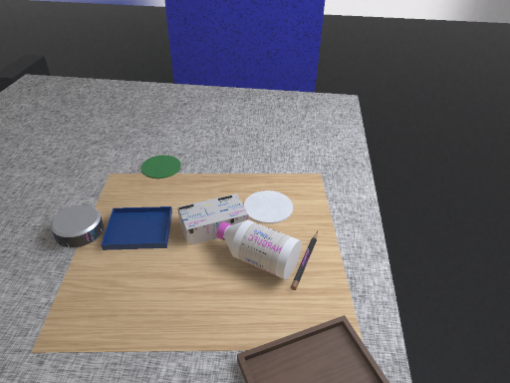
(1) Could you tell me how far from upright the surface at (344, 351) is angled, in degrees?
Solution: 90
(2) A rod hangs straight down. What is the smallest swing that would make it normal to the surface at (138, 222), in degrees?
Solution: 0
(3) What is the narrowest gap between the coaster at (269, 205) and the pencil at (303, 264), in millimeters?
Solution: 66
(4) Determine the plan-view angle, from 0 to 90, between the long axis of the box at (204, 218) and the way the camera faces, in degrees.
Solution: 68
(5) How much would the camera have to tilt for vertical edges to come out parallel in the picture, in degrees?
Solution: 38
